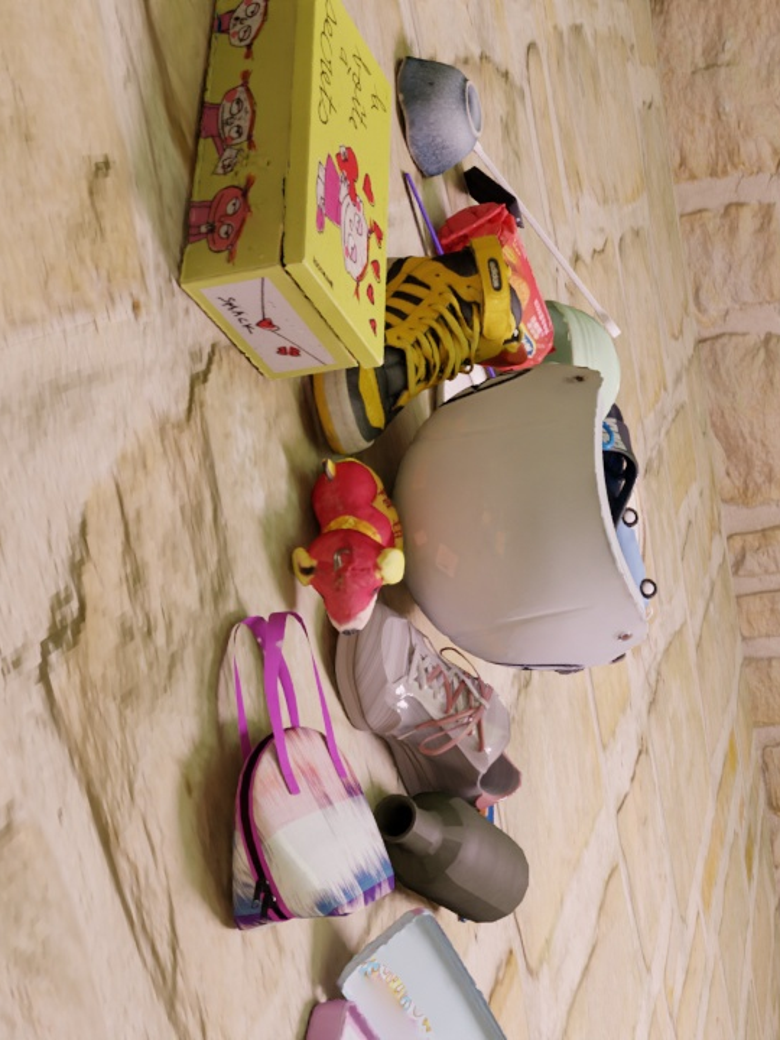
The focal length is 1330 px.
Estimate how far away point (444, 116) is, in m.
1.15
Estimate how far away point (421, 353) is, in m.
0.91
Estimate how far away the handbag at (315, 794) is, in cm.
74.6
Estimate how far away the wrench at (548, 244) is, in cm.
129.9
